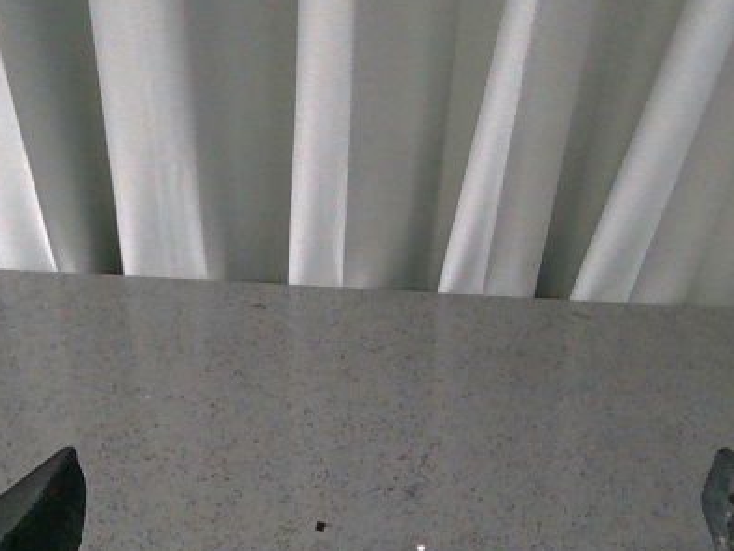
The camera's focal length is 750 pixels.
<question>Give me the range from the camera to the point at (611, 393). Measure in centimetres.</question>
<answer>56.7 centimetres</answer>
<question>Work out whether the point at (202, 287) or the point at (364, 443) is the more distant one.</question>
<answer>the point at (202, 287)</answer>
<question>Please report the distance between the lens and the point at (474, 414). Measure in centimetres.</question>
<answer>53.2 centimetres</answer>
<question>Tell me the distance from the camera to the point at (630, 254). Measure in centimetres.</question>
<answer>65.5 centimetres</answer>
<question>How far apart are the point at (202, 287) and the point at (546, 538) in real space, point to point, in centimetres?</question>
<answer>37.0 centimetres</answer>
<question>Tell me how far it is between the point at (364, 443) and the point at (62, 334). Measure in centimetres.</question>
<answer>26.6 centimetres</answer>
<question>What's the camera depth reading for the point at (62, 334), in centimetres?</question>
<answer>58.0 centimetres</answer>
